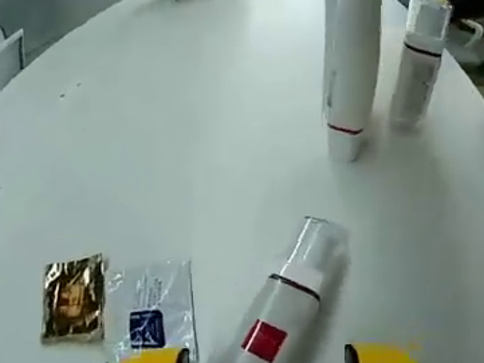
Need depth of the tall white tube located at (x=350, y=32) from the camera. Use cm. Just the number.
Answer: 11.9
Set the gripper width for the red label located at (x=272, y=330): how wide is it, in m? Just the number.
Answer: 0.015
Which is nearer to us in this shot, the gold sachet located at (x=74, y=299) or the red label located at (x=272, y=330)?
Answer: red label
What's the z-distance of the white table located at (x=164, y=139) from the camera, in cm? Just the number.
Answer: 24.2
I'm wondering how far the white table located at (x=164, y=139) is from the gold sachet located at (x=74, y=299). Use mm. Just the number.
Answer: 158
